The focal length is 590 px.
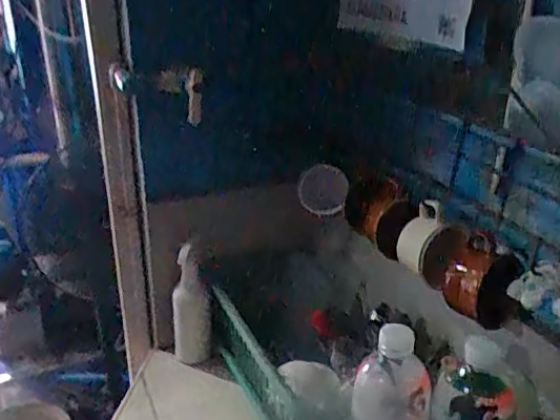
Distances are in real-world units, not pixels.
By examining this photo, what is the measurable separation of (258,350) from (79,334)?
1.194m

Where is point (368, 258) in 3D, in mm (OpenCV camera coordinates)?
(123, 68, 824)

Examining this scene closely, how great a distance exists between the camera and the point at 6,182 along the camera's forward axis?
1.909m

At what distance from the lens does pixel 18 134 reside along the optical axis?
190.5 cm

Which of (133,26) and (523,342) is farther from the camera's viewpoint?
(133,26)

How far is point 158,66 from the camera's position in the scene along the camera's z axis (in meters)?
0.906

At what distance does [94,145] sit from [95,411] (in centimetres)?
81.3

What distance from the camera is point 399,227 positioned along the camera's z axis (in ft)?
2.571

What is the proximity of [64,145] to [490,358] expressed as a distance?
1544 millimetres

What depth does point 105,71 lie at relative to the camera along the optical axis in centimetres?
94.9

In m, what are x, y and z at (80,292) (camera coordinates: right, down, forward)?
(-0.614, 0.254, 1.816)

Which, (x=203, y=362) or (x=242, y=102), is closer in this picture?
(x=242, y=102)

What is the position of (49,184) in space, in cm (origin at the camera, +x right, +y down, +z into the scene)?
(-73.4, -8.2, 188.2)

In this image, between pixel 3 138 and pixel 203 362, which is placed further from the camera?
pixel 3 138

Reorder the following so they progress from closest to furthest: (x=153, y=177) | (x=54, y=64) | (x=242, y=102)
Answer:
(x=242, y=102)
(x=153, y=177)
(x=54, y=64)

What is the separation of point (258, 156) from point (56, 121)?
3.915ft

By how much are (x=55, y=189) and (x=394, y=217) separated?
4.608 ft

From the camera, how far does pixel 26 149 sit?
6.269 feet

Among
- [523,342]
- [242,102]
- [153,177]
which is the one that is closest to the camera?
[523,342]

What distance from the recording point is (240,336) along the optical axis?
923 mm

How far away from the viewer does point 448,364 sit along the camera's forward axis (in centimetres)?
73.2

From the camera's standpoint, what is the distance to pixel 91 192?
1.846m

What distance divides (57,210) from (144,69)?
3.616ft
